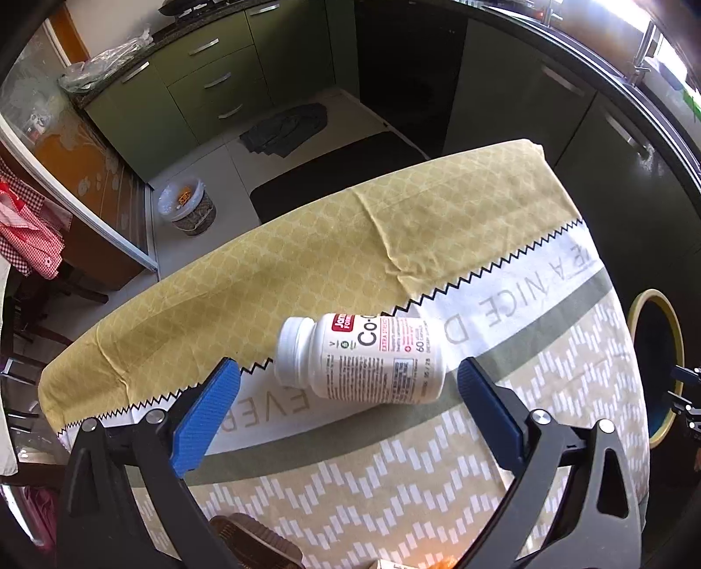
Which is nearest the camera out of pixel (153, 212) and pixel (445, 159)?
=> pixel (445, 159)
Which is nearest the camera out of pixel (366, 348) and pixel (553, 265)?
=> pixel (366, 348)
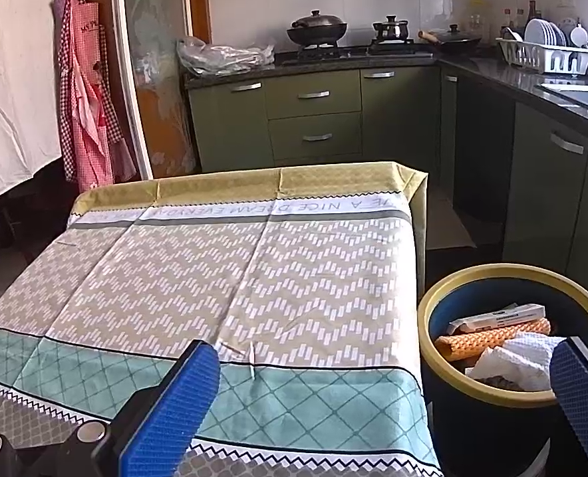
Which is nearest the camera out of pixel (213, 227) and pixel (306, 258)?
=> pixel (306, 258)
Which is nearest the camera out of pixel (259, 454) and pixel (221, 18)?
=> pixel (259, 454)
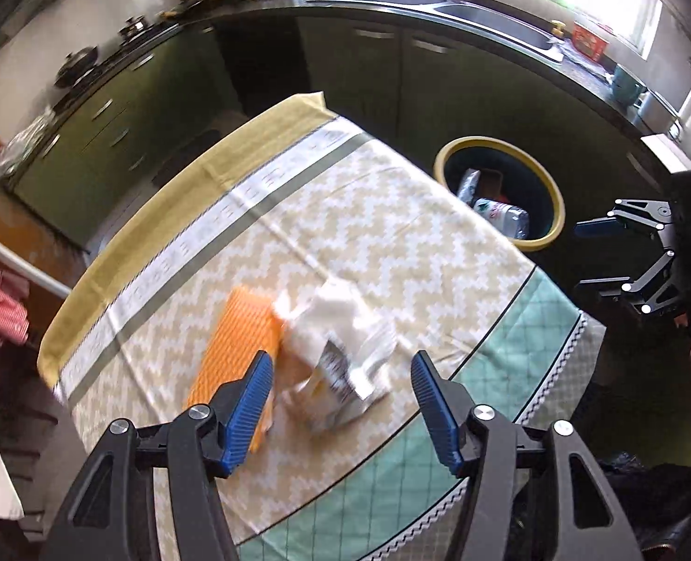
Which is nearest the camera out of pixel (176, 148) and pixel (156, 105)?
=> pixel (156, 105)
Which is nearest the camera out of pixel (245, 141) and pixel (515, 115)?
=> pixel (245, 141)
